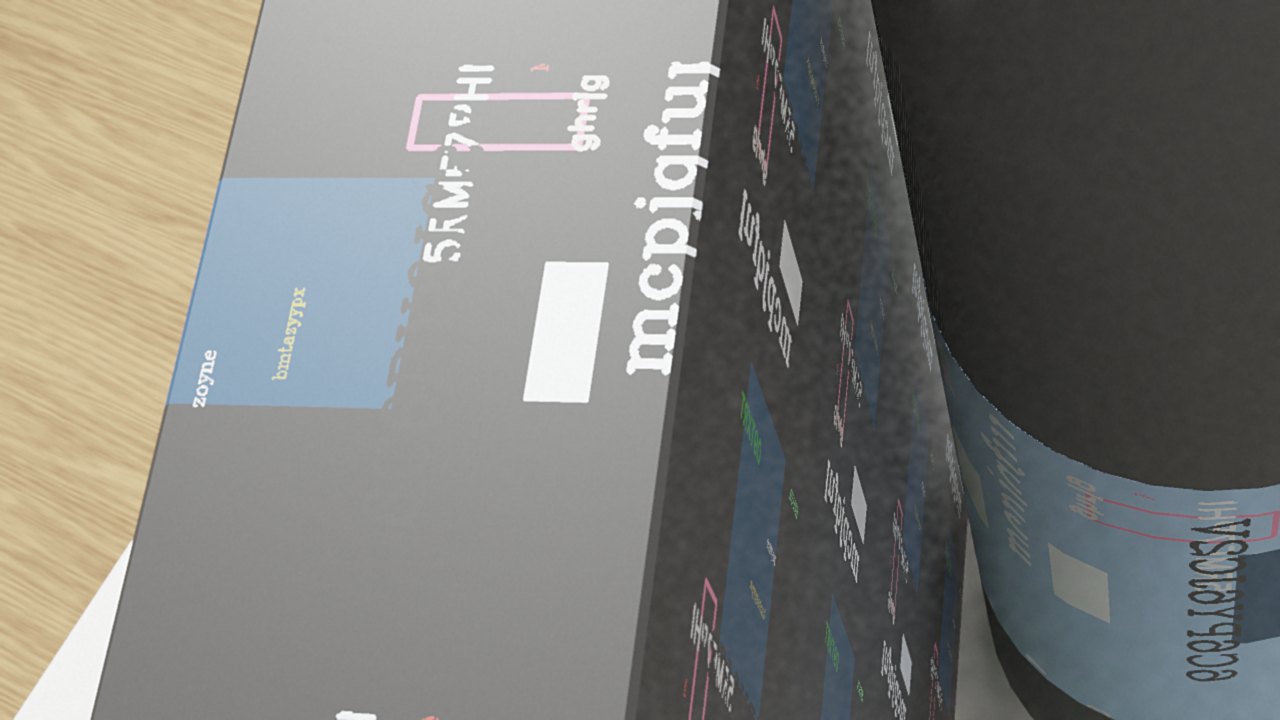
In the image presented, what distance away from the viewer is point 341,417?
21.6cm

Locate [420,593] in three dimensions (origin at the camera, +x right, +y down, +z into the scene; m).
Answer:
(-0.020, 0.021, 0.206)

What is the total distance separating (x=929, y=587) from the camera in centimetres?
42.5

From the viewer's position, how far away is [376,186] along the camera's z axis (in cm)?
22.8

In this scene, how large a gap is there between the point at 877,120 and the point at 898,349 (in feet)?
0.15

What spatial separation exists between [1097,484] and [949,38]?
94 millimetres

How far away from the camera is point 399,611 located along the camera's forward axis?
205mm

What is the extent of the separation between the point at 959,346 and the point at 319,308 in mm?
139

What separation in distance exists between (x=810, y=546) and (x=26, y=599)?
1.19m

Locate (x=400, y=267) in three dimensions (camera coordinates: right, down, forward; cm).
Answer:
(-2.4, -0.9, 22.3)

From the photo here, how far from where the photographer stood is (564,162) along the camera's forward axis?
0.736 ft

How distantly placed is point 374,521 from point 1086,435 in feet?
0.47

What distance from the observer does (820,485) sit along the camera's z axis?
29.5cm

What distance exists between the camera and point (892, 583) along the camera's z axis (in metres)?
0.37

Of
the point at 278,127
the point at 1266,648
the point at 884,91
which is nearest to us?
the point at 278,127

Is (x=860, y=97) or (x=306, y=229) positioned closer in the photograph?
(x=306, y=229)

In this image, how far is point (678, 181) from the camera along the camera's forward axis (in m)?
0.22

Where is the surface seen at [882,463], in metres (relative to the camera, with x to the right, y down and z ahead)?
(0.038, 0.016, 0.355)

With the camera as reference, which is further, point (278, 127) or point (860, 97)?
point (860, 97)

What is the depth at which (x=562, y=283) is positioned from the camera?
8.58 inches

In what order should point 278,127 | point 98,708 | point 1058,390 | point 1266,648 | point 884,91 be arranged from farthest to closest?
point 1266,648 > point 884,91 > point 1058,390 > point 278,127 > point 98,708
